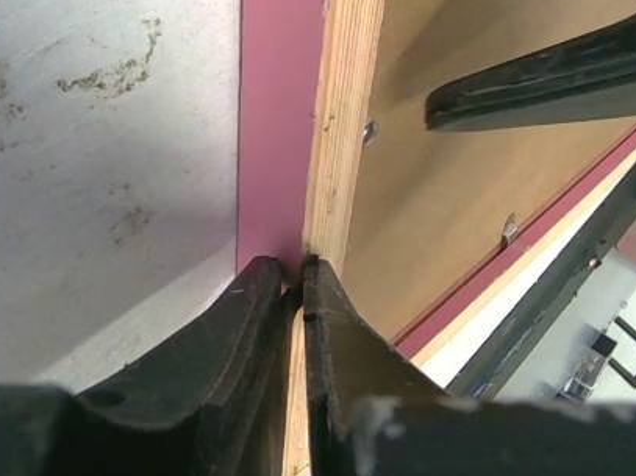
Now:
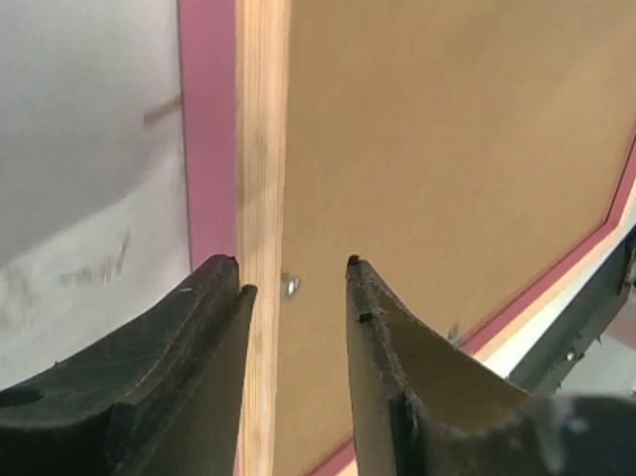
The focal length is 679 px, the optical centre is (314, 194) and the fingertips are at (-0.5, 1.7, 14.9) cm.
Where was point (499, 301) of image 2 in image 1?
[557, 188]
